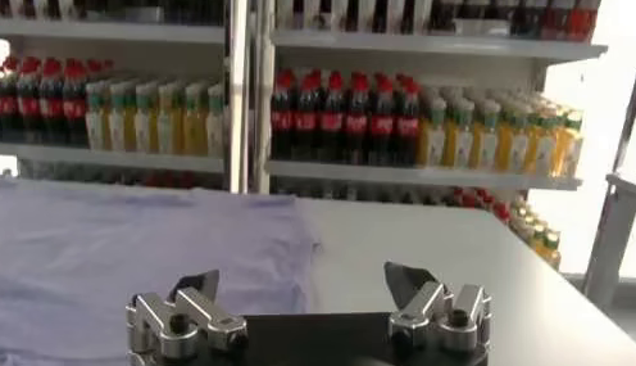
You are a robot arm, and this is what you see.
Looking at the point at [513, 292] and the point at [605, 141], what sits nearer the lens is the point at [513, 292].
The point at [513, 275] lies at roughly 41 centimeters from the camera.
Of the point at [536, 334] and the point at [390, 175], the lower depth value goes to the point at [536, 334].
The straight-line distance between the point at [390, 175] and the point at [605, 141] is 93 centimeters.
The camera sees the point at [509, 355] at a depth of 31 centimeters.
